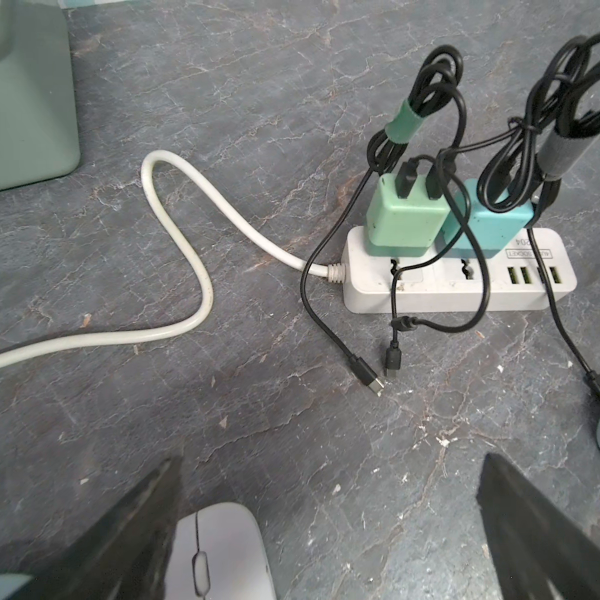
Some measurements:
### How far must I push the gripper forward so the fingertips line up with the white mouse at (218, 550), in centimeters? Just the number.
2.7

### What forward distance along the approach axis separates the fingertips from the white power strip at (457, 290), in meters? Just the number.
0.131

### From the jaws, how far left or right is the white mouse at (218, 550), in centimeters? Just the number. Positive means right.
-5.2

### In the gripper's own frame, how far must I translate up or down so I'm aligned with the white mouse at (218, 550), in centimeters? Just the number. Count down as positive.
8.7

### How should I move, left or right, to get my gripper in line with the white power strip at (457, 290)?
right

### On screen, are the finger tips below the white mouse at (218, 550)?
no

